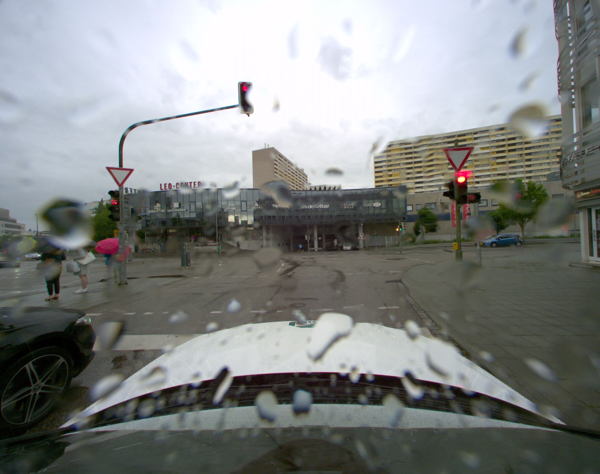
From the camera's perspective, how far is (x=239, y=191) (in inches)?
1712

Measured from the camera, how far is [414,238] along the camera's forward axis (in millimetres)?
45082

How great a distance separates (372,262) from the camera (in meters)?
13.9

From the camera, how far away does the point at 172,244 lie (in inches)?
1831

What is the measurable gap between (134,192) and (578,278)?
48.2 feet

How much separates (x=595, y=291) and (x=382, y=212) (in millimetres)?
43180

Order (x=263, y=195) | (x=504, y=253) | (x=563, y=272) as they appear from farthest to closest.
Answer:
(x=263, y=195) → (x=504, y=253) → (x=563, y=272)

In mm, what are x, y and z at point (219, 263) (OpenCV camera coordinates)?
(-6453, 2104, 17150)

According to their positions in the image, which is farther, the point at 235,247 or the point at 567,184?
the point at 235,247

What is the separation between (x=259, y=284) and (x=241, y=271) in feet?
13.8

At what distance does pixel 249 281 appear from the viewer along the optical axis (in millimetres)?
8351

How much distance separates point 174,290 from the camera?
22.9ft

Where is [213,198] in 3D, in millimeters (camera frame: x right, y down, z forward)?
(-17256, -7023, 42691)

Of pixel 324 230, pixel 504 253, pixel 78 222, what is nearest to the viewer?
pixel 504 253

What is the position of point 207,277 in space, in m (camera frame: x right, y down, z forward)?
(-4.04, 1.74, 9.40)

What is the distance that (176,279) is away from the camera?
892 centimetres

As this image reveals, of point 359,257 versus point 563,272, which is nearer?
point 563,272

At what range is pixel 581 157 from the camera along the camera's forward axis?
8348 mm

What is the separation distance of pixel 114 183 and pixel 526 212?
44.2 m

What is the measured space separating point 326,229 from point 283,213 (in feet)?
53.2

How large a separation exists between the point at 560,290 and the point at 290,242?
183 feet

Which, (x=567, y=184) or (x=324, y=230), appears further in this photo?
(x=324, y=230)

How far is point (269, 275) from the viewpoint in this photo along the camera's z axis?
9.63 metres
